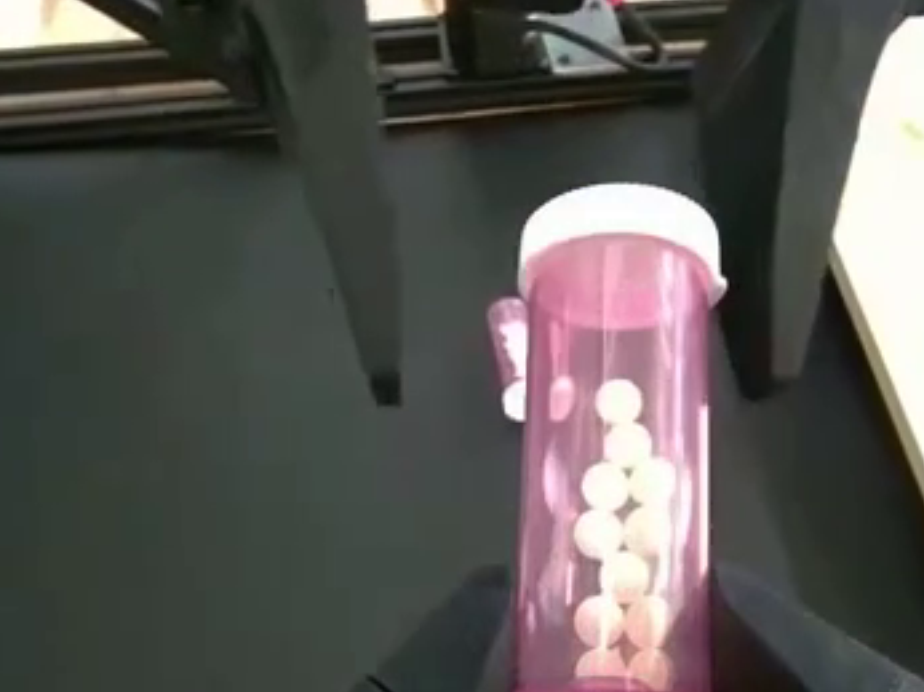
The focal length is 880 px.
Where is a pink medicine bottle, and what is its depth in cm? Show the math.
Position in the image: (620, 284)
Edges: (523, 451), (705, 454)
Size in the image = √((705 - 523)² + (454 - 451)²) = 182 px
Actual size ≈ 2.1 cm
Depth = focal length · actual size / size in the image = 880 · 2.1 / 182 = 10.2 cm
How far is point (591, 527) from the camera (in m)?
0.095
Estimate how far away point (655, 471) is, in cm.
9.8
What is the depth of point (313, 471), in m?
0.422
